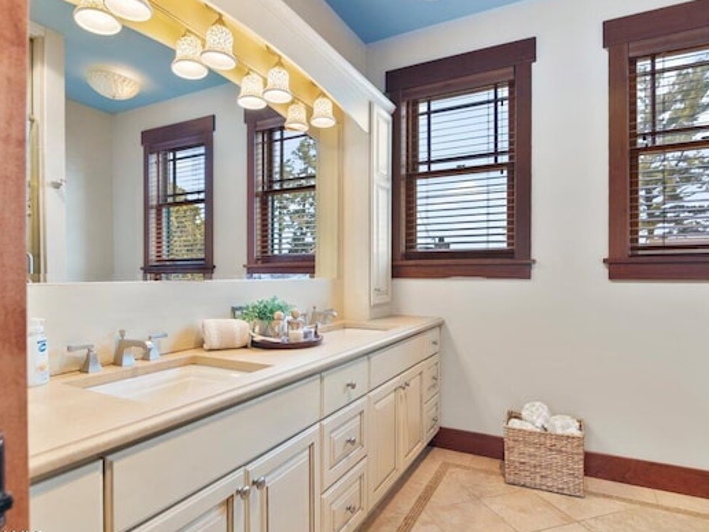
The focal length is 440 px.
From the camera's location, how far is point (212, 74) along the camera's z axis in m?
1.83

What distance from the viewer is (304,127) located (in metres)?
2.44

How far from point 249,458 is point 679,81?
9.20 feet

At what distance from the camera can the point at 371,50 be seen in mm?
3148

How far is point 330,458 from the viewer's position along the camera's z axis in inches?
63.0

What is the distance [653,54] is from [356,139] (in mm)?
1687

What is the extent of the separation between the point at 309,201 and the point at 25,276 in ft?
6.76

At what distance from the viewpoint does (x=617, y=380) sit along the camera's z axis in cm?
248

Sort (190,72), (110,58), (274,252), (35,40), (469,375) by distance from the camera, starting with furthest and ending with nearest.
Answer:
(469,375) > (274,252) > (190,72) > (110,58) > (35,40)

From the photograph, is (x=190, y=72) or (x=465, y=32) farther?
(x=465, y=32)

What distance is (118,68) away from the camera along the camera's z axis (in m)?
1.48

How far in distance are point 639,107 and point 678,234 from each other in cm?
73

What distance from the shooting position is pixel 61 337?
130 centimetres

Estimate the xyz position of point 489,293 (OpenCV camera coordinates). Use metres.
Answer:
(0.85, 0.18, 2.78)

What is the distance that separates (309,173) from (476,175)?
1095 mm

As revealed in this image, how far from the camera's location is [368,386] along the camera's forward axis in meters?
1.92

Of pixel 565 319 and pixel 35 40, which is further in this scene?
pixel 565 319

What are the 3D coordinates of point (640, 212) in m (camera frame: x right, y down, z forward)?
(1.58, -0.29, 2.44)

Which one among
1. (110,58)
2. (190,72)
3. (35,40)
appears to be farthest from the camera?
(190,72)

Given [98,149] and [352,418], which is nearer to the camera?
[98,149]

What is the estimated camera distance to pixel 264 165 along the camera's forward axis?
2.16 m

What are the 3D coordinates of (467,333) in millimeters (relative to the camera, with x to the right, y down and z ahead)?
(733, 438, 2838)

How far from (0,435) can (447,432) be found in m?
2.76
